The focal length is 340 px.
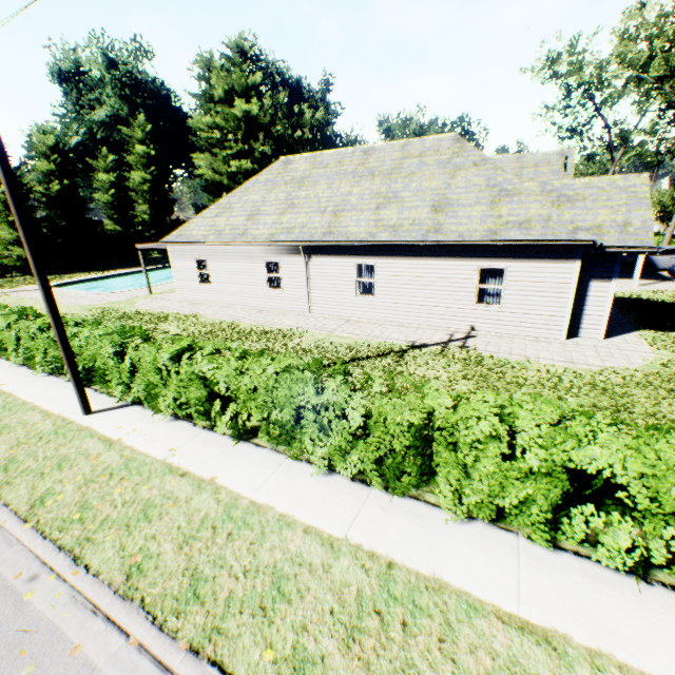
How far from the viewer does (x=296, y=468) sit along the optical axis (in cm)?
629

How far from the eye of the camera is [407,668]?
347 cm

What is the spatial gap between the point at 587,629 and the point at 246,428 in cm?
639

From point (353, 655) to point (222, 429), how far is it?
177 inches

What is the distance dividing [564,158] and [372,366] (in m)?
21.0

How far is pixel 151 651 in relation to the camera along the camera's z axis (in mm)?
3795

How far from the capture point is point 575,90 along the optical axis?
38750 mm

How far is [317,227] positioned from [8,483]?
13.1 m

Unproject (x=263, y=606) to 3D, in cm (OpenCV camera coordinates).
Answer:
(-90, 325, 407)

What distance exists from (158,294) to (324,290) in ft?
42.9

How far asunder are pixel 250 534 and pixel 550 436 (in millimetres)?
4403

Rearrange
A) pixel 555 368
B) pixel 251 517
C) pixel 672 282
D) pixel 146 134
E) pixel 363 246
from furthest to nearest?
1. pixel 146 134
2. pixel 672 282
3. pixel 363 246
4. pixel 555 368
5. pixel 251 517

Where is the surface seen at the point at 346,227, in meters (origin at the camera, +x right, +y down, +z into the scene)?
(0.39, -4.82, 14.77)

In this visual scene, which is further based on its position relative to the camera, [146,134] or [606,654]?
[146,134]

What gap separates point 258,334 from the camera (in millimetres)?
13680

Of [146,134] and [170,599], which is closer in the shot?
[170,599]

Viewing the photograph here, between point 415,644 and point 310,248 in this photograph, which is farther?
point 310,248

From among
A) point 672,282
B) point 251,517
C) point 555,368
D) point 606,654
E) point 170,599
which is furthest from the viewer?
point 672,282

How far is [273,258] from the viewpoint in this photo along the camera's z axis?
1667 cm

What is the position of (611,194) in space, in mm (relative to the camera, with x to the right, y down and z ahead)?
(9357, -4886, 11539)

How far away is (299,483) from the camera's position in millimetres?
5938

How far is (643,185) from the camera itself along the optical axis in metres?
11.3

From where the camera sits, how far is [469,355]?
10.9 metres
